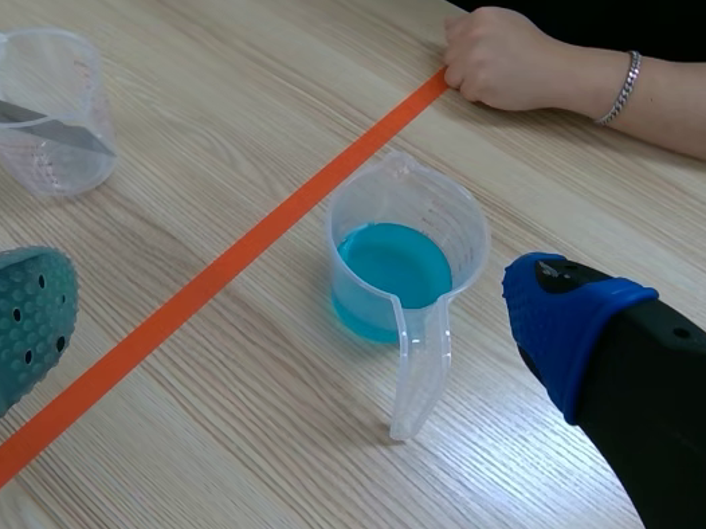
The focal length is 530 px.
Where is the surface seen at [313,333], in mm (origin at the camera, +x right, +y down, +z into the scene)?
(-26, 46, 349)

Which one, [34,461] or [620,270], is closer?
[34,461]

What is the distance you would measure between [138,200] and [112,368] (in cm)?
13.1

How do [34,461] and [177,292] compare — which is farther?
[177,292]

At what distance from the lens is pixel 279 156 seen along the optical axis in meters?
0.424

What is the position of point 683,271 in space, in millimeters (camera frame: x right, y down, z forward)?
(254, 6, 406)

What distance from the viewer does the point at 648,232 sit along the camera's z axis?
42.3 cm

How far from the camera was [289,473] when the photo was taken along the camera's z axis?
11.93 inches

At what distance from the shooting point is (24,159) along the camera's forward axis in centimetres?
33.2

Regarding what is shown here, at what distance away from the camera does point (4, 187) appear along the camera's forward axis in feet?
1.253

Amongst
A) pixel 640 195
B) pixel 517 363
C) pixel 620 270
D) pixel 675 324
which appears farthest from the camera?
pixel 640 195

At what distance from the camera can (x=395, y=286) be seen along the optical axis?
14.06 inches

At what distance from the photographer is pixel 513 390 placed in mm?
344

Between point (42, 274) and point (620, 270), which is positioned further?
point (620, 270)

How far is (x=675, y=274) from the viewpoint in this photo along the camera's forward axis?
0.405 meters

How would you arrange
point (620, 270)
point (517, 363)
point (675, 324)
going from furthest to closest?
point (620, 270)
point (517, 363)
point (675, 324)

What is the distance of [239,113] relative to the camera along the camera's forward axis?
0.444 m

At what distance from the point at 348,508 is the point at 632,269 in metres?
0.275

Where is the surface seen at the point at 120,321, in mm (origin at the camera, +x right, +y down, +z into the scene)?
(-152, 37, 339)

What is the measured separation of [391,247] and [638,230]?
0.213 metres

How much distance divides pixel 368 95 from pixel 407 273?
0.194m

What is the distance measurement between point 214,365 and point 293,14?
1.217ft

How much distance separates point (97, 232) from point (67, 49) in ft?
0.424
